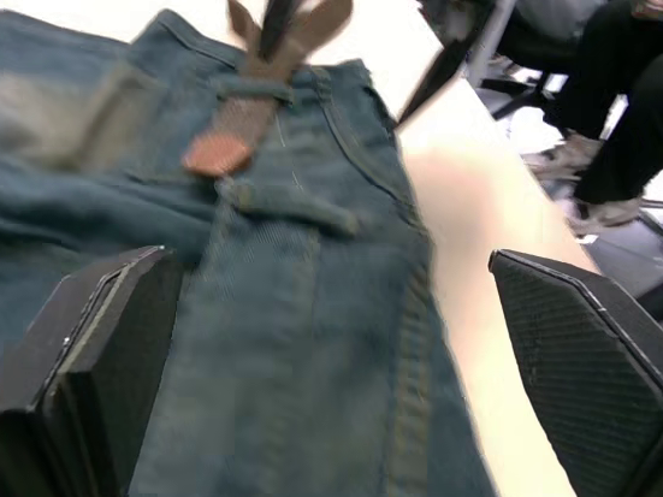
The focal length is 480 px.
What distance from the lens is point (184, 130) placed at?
254mm

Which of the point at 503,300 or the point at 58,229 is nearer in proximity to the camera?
the point at 503,300

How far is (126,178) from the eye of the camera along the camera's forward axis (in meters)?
0.219

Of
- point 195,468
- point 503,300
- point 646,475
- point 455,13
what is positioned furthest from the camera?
point 455,13

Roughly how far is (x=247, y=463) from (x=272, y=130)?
0.606ft

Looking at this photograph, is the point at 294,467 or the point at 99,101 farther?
the point at 99,101

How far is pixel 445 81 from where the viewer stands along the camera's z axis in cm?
23.3

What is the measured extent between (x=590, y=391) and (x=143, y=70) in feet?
0.905

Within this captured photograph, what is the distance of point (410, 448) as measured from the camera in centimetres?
17.6

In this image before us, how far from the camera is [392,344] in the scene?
0.666 feet

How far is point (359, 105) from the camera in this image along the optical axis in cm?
30.3

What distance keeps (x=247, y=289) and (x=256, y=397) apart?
4.7cm

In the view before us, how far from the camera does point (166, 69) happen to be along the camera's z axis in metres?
0.280

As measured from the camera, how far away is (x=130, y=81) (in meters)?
0.258

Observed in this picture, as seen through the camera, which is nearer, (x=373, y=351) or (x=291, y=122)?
(x=373, y=351)

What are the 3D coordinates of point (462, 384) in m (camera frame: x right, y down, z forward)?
(0.060, 0.062, 0.219)

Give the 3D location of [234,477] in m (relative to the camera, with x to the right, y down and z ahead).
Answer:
(-0.032, 0.074, 0.153)

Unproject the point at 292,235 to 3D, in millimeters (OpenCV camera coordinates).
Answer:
(-18, -6, 221)

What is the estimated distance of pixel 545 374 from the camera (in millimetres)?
83

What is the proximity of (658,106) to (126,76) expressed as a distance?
1031 mm

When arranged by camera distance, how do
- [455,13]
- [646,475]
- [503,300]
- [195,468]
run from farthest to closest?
[455,13], [195,468], [503,300], [646,475]

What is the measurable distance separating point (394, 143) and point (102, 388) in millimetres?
251

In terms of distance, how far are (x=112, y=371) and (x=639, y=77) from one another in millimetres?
1163
